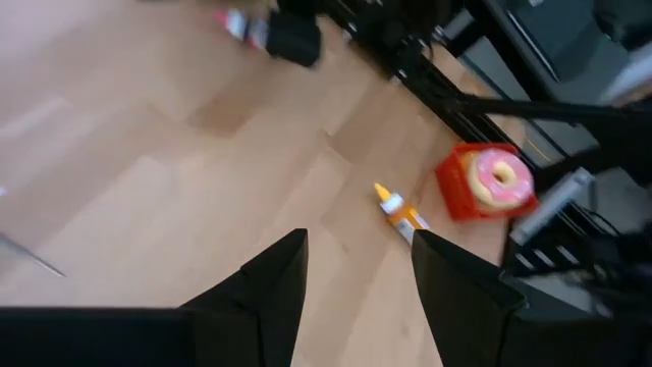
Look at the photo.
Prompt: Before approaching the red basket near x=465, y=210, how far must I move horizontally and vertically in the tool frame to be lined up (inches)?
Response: 7.2in to the right, 5.4in down

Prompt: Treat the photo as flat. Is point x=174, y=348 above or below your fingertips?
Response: below

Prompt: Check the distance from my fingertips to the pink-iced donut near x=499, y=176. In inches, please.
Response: 16.0in

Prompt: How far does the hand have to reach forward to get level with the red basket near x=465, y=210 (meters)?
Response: 0.333m

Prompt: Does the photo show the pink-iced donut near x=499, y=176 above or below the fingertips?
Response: above

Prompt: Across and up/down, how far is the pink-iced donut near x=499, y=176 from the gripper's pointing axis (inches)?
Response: 8.7in to the right, 3.3in down

